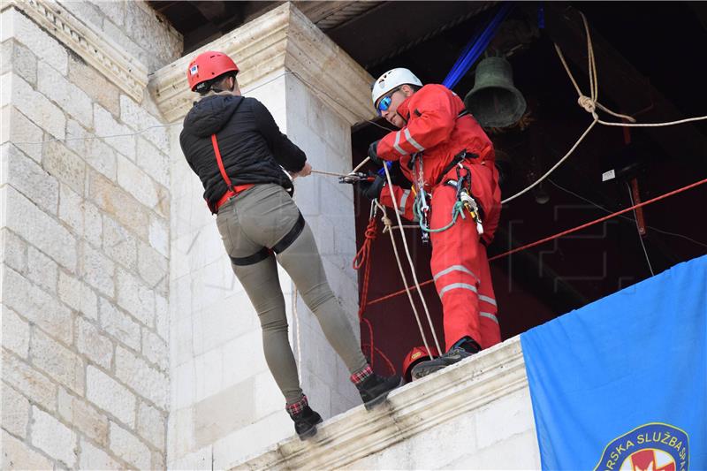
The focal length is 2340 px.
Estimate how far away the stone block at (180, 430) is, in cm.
1203.8
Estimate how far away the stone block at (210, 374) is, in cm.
1215.0
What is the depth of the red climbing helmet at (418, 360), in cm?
1208.2
